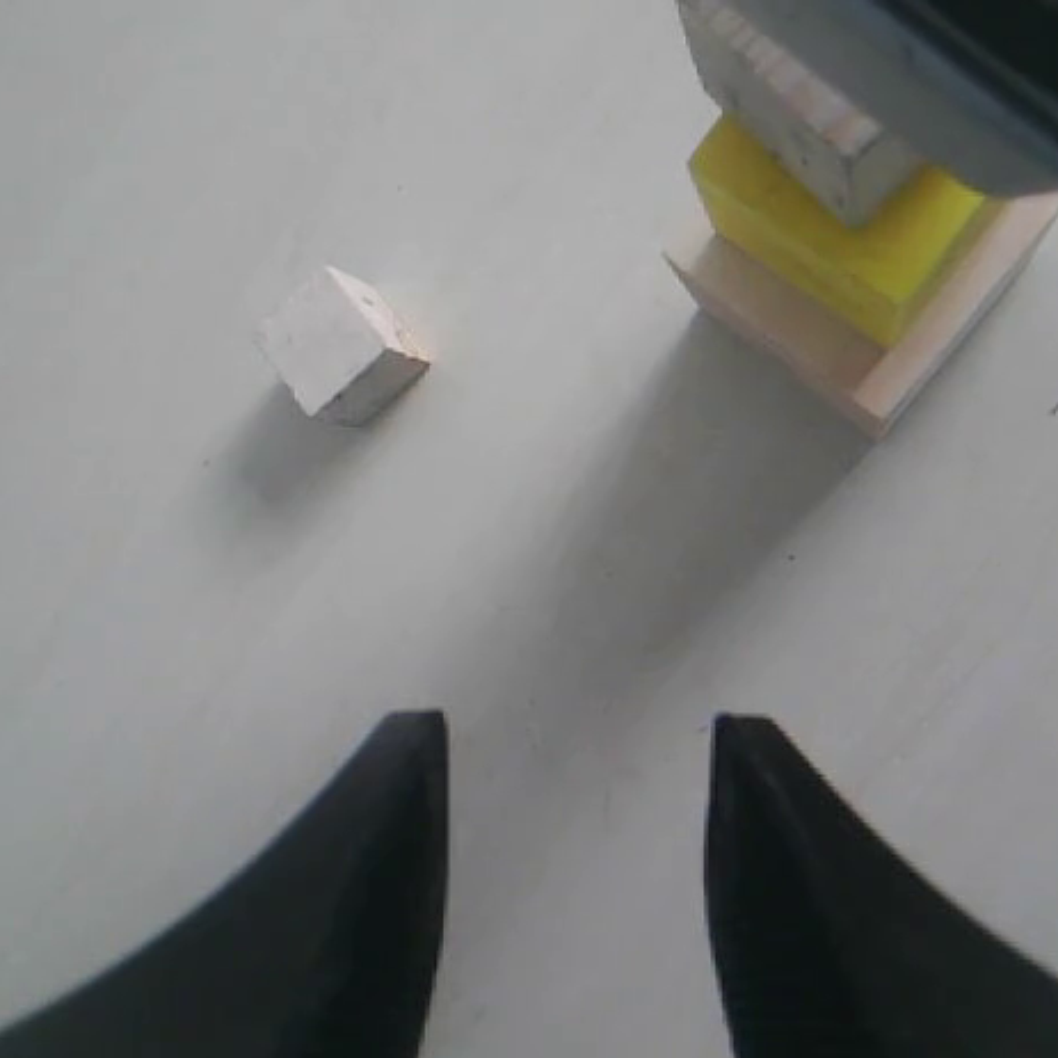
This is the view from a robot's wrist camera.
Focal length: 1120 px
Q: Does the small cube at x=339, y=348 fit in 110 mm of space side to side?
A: yes
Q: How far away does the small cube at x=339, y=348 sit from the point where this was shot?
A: Its depth is about 393 mm.
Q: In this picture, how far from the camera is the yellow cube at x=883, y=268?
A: About 251 mm.
